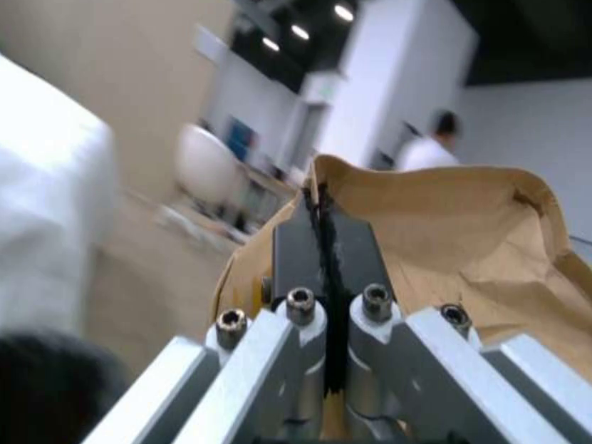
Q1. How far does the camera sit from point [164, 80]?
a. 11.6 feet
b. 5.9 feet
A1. a.

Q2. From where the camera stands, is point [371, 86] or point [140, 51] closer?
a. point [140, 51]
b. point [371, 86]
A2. a.

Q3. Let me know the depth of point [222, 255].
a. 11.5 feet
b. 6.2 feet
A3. a.

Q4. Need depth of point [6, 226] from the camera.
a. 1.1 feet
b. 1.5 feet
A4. b.

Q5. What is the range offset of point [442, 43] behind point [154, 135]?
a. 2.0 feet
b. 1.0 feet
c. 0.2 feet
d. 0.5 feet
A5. a.

